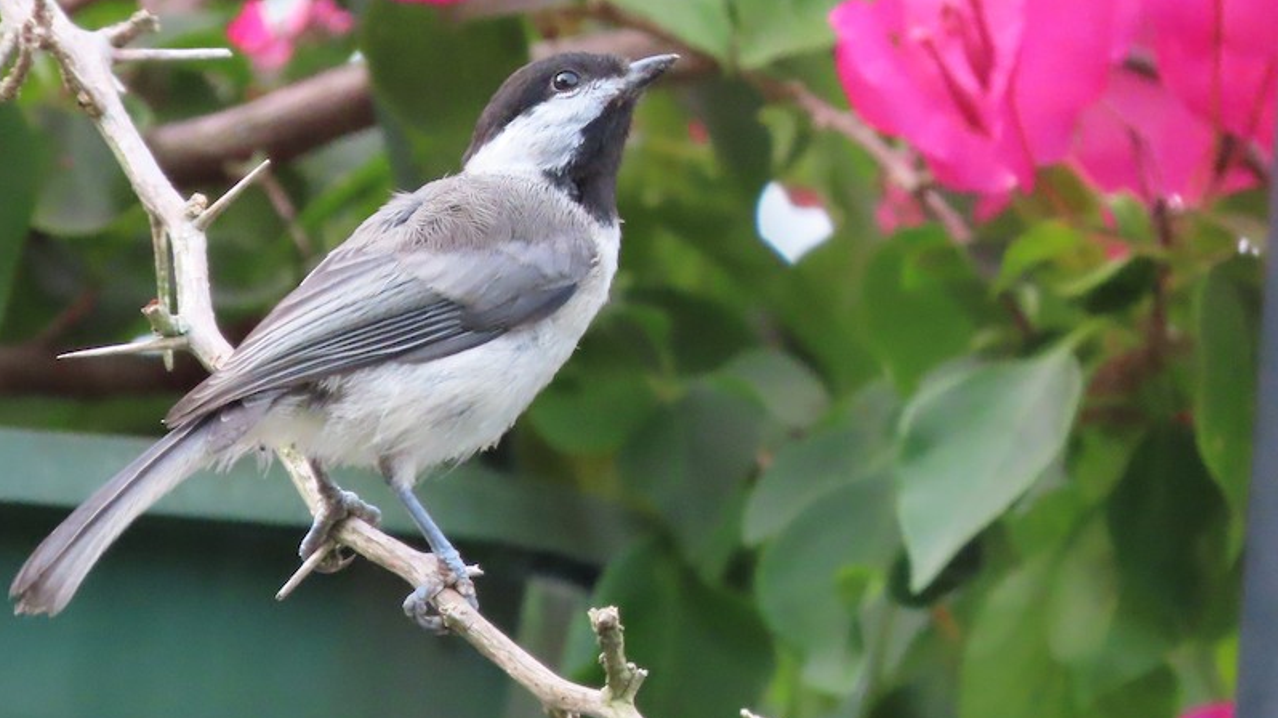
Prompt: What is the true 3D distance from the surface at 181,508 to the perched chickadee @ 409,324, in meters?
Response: approx 0.076 m

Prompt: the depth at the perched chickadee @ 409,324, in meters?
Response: Maybe 0.444 m.

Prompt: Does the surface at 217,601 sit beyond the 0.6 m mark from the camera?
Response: No

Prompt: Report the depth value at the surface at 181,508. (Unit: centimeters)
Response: Depth: 37.7 cm.

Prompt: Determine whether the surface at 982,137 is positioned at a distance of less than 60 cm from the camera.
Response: Yes

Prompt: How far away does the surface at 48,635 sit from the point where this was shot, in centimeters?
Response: Roughly 37.5 cm from the viewpoint.

